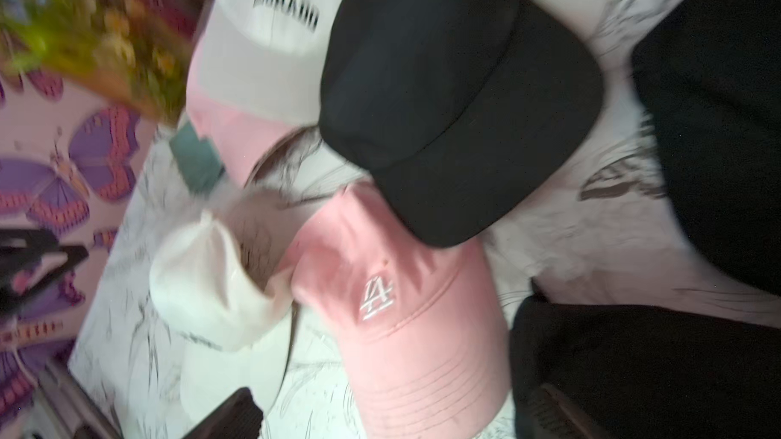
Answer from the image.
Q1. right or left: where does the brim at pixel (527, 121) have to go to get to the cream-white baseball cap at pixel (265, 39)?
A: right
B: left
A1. B: left

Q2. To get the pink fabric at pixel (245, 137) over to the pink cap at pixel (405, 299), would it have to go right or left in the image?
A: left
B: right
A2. B: right

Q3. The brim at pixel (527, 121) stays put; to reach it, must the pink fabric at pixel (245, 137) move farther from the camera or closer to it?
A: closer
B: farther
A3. A: closer

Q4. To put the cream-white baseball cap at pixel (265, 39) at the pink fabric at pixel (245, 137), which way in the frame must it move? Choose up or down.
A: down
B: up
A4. A: down

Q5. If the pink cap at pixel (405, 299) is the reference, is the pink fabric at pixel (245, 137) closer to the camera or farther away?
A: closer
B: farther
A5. B: farther

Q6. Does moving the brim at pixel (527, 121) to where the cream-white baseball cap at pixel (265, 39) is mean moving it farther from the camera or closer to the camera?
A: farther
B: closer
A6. A: farther

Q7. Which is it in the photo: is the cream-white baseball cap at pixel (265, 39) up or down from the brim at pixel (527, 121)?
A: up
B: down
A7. A: up

